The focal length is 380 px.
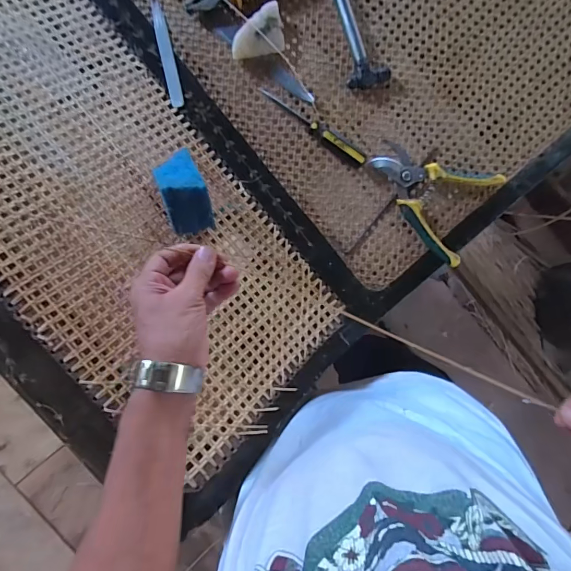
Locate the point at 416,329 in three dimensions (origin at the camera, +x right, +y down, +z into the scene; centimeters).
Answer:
(44.2, 14.7, 130.1)

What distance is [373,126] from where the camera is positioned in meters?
0.533

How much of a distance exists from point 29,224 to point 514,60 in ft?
2.160

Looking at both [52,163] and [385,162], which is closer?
[52,163]

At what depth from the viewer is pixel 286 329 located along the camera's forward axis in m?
0.517

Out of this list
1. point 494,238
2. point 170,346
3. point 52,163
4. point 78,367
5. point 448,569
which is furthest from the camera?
point 494,238

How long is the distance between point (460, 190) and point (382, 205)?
113 mm

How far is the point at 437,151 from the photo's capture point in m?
0.541

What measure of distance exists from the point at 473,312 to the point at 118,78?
1.252 metres

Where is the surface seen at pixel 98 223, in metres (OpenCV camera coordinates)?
(-0.216, -0.072, 0.438)

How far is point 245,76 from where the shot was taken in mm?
518

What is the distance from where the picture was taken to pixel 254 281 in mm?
507

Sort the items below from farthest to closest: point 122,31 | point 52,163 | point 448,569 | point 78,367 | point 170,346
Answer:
point 122,31
point 52,163
point 78,367
point 170,346
point 448,569

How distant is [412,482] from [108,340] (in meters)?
0.322

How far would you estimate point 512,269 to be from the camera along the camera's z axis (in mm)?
1269

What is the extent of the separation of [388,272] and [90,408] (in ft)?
1.335

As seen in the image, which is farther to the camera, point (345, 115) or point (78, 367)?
point (345, 115)

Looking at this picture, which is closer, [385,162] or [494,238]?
[385,162]

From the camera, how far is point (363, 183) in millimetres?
540

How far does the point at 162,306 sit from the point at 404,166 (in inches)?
14.96

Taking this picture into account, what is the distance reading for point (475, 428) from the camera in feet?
1.516

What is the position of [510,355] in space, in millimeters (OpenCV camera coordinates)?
(760, 236, 1311)

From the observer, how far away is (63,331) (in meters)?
0.392
